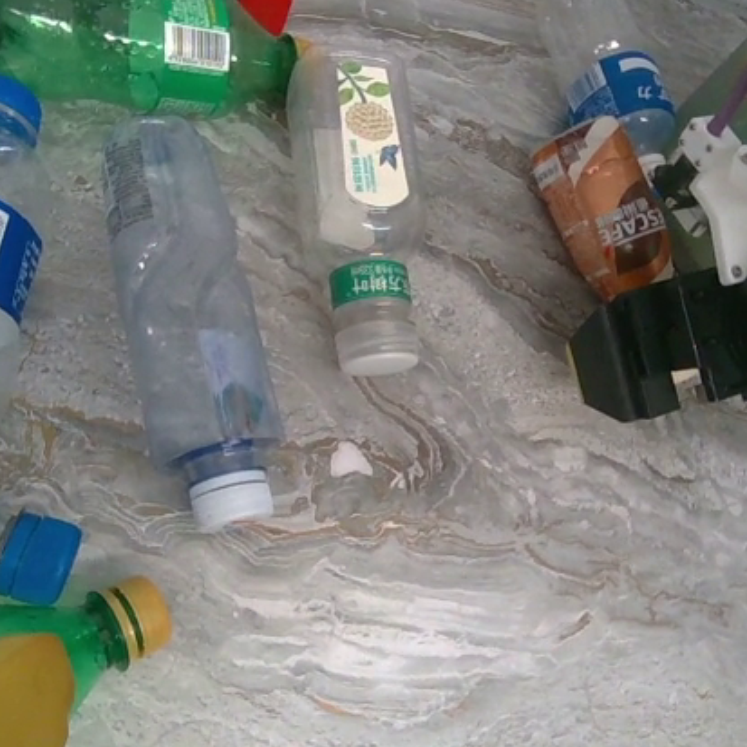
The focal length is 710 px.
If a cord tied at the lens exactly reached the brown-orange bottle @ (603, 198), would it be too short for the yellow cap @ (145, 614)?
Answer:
no
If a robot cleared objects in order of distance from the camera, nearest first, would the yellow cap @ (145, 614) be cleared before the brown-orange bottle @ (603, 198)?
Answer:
yes
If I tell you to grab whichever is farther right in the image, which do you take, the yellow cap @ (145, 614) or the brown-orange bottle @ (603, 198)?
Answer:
the brown-orange bottle
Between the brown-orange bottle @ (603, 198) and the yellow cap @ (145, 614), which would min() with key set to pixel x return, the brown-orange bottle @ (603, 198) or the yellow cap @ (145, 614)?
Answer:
the yellow cap
